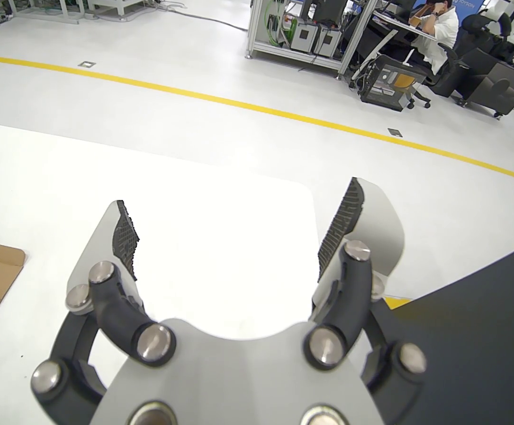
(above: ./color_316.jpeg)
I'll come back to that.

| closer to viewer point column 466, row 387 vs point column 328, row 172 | Point column 466, row 387 |
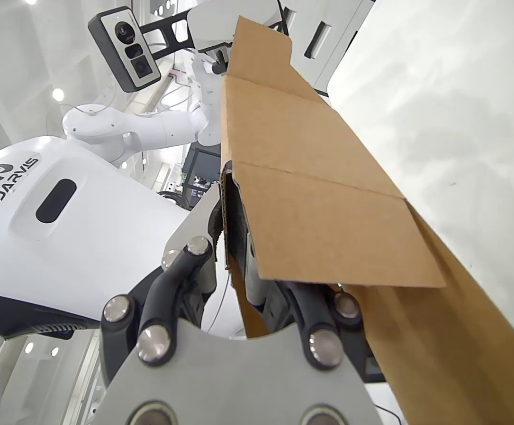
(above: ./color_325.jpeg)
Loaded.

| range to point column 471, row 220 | 23 cm |
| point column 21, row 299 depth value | 24 cm |
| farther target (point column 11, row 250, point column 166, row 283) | Point column 11, row 250 |
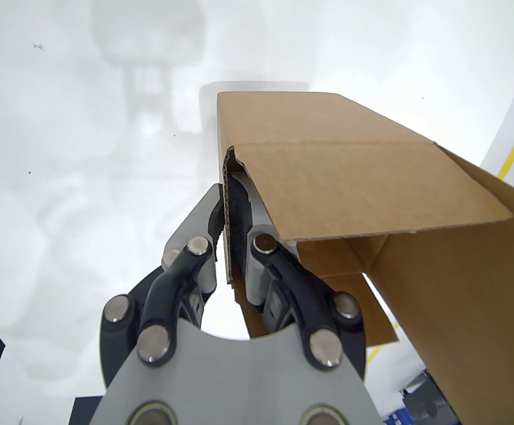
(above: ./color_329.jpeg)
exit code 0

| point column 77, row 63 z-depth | 13 cm |
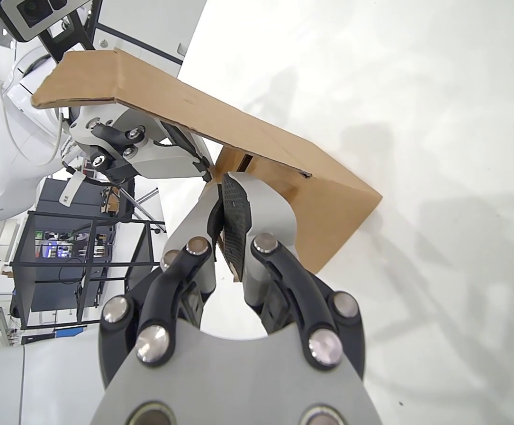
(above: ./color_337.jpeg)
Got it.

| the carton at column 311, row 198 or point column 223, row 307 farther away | Point column 223, row 307 |
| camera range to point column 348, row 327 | 7 cm |
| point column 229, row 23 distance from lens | 33 cm |
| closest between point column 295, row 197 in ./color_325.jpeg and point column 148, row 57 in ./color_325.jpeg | Point column 295, row 197 in ./color_325.jpeg |
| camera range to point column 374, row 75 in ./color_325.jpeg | 42 cm |
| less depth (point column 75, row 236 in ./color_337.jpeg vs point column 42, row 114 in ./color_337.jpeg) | Point column 42, row 114 in ./color_337.jpeg |
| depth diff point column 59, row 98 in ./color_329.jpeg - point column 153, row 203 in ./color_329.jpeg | -7 cm |
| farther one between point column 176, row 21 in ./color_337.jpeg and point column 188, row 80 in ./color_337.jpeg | Point column 176, row 21 in ./color_337.jpeg |
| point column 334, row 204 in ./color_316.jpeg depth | 137 cm |
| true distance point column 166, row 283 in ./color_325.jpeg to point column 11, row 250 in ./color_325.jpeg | 30 cm |
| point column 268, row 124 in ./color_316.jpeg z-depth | 174 cm |
